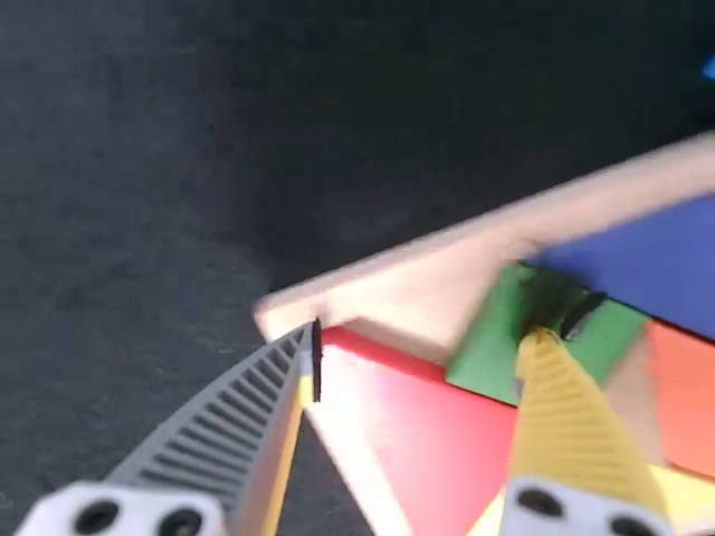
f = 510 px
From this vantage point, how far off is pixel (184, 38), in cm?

Approximately 10.0cm.

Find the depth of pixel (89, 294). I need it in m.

Approximately 0.123m.

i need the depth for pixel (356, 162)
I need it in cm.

Approximately 11.2cm.

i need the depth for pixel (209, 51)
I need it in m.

Approximately 0.102m.

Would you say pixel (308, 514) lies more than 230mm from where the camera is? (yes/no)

No.

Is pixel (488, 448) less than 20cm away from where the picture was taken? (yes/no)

Yes.

